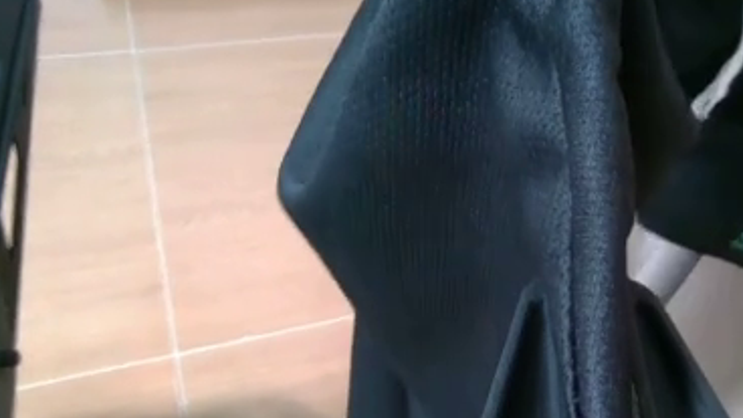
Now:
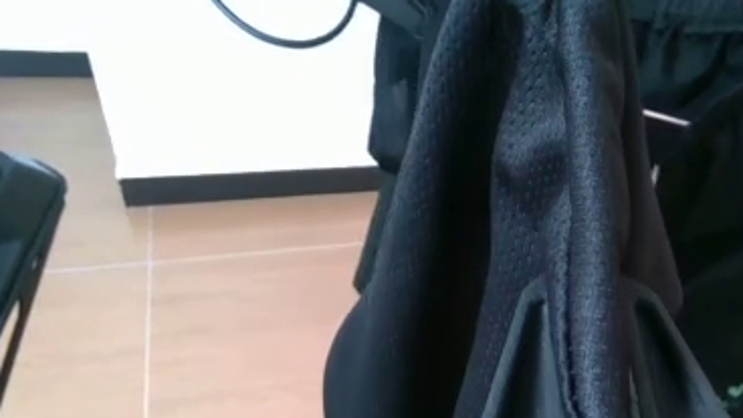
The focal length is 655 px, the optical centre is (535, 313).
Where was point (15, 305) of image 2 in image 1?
[11, 149]
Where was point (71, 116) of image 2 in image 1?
out of view
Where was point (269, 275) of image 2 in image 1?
[269, 67]
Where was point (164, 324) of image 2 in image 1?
[161, 123]
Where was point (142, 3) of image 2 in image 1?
out of view
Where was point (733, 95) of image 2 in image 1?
out of view
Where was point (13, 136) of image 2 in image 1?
out of view
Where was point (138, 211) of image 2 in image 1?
out of view
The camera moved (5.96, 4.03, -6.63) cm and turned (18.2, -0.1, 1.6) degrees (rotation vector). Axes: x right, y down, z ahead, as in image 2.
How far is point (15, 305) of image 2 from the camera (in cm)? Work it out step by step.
Match in image 1: (11, 149)
Lens distortion: too large to triangulate
Depth ≈ 45.9 cm
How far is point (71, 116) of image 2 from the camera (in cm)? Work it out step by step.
Match in image 1: out of view, so can't triangulate
Depth ≈ 187.6 cm
